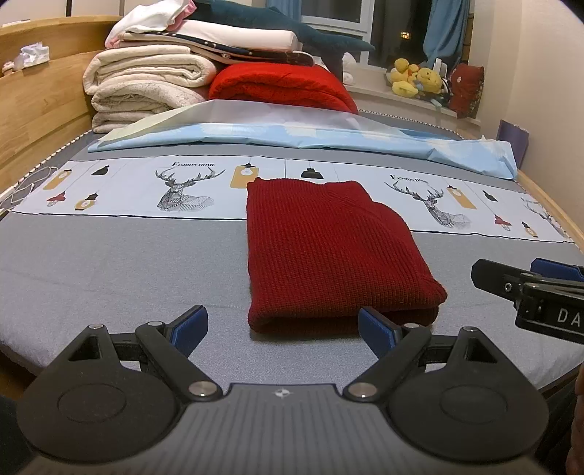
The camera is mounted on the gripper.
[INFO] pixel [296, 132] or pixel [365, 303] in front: pixel [365, 303]
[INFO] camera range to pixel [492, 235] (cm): 54.8
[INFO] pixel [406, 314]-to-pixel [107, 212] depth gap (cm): 19.0
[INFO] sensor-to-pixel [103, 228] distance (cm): 47.4
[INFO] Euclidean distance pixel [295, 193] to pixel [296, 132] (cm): 57.6
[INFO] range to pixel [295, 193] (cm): 44.5
